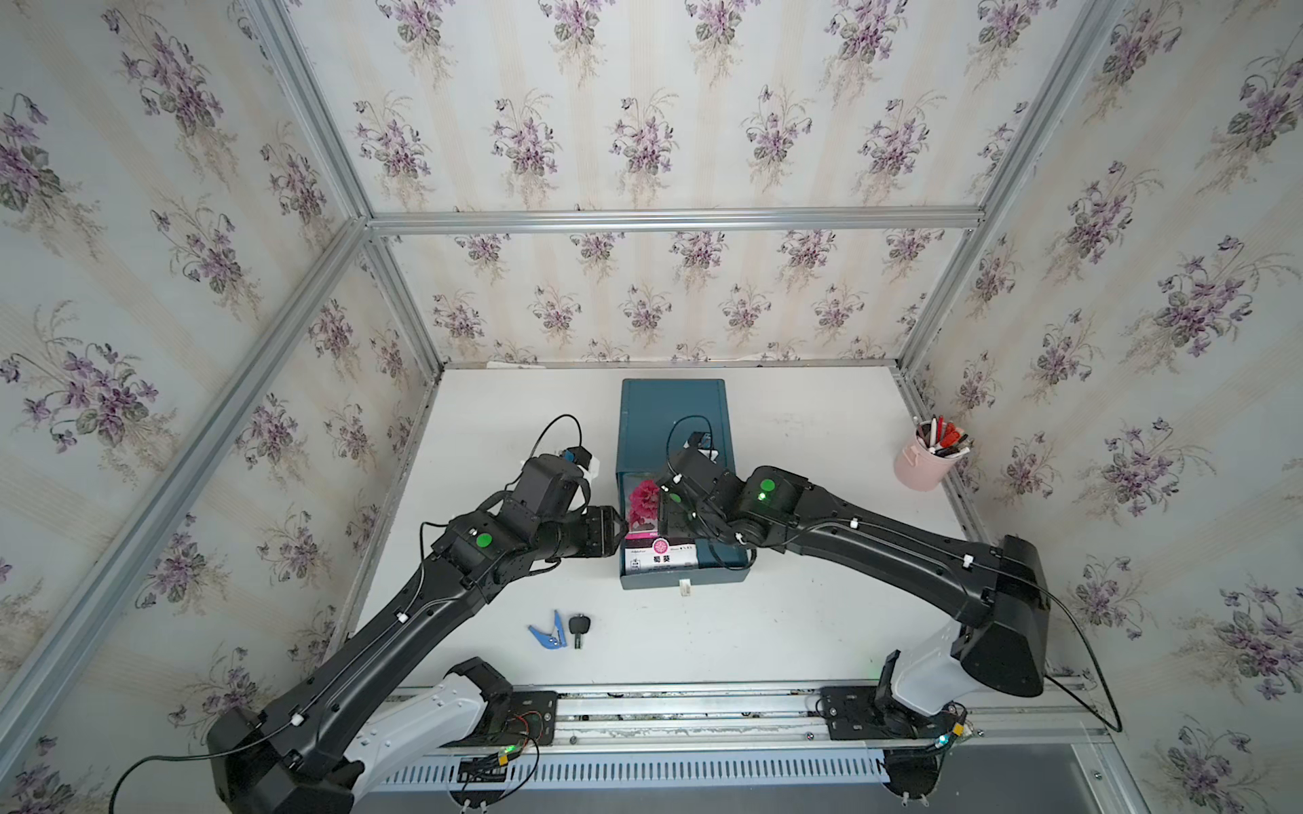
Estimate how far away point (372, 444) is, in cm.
100.7
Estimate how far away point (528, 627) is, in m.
0.820
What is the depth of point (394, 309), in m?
1.087
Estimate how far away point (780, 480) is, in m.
0.534
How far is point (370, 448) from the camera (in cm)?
100.3
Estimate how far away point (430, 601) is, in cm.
45.6
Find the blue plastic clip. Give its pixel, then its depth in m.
(556, 640), 0.801 m
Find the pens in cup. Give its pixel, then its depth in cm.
(942, 439), 96.5 cm
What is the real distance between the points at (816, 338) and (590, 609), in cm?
82.4
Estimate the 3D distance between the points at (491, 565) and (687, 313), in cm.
81.5
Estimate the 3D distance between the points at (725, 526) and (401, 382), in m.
0.898
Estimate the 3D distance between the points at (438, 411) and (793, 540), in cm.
91.2
